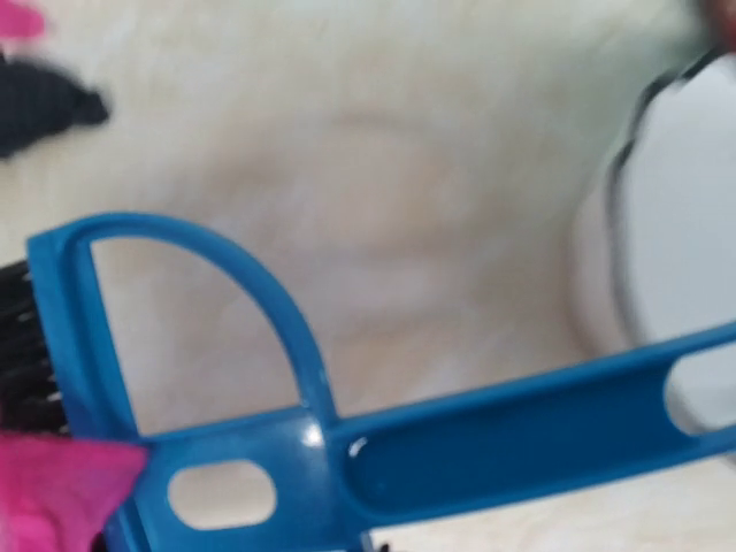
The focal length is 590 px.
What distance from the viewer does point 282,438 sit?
92 millimetres

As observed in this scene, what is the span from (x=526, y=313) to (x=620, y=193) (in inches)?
2.17

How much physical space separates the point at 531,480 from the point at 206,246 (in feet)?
0.202

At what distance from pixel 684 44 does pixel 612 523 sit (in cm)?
20.6

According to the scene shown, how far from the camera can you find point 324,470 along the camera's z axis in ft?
0.296

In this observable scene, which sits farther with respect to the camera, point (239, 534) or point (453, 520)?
point (453, 520)

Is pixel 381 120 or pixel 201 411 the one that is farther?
pixel 381 120

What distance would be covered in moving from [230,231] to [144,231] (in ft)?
0.284

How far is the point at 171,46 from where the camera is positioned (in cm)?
18.8

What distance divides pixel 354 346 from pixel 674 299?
12.2 cm

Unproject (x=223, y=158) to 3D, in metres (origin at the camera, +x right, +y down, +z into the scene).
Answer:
(-0.045, -0.038, 0.185)

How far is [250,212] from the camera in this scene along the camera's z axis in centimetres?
18.5

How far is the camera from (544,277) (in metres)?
0.202

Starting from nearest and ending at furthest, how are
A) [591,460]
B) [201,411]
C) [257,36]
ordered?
1. [591,460]
2. [201,411]
3. [257,36]

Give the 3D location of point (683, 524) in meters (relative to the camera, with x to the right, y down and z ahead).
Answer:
(0.124, 0.096, 0.199)

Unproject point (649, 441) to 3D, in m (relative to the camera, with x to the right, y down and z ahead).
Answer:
(0.041, 0.023, 0.077)

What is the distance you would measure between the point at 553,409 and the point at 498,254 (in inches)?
4.90

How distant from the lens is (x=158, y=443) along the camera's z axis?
0.098 metres

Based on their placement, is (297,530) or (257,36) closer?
(297,530)

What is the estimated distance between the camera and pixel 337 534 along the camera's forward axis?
90 mm

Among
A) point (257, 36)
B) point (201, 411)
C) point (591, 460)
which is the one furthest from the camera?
point (257, 36)

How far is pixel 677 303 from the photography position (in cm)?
20.4

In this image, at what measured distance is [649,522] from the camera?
7.74 inches
